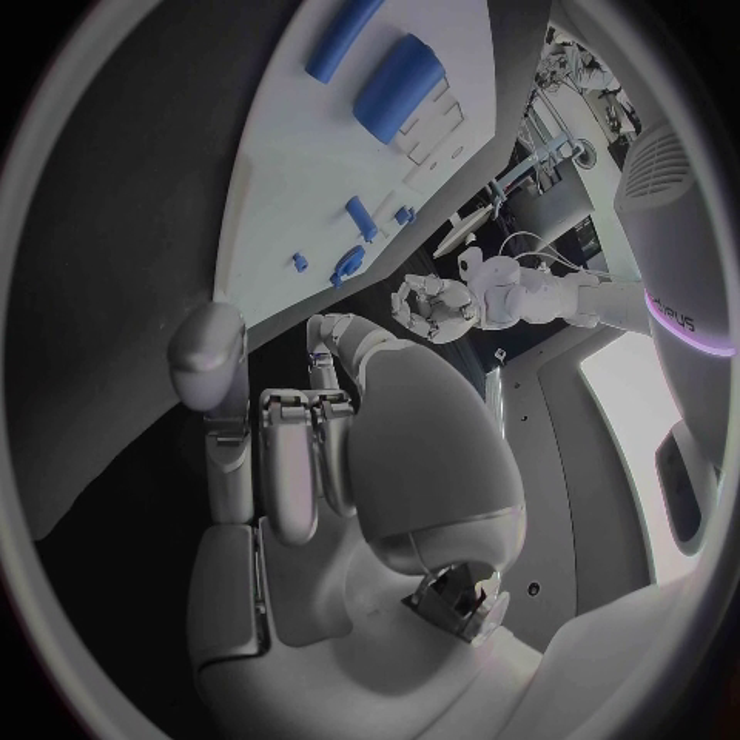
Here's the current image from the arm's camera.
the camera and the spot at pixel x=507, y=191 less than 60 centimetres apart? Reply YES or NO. NO.
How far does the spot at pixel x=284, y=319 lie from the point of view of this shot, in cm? 37.0
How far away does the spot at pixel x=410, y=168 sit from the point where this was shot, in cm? 20.7
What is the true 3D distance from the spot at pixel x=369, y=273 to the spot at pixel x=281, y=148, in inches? 19.6
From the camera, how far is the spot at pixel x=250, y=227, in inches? 4.6
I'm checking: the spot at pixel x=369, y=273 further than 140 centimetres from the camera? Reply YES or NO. NO.
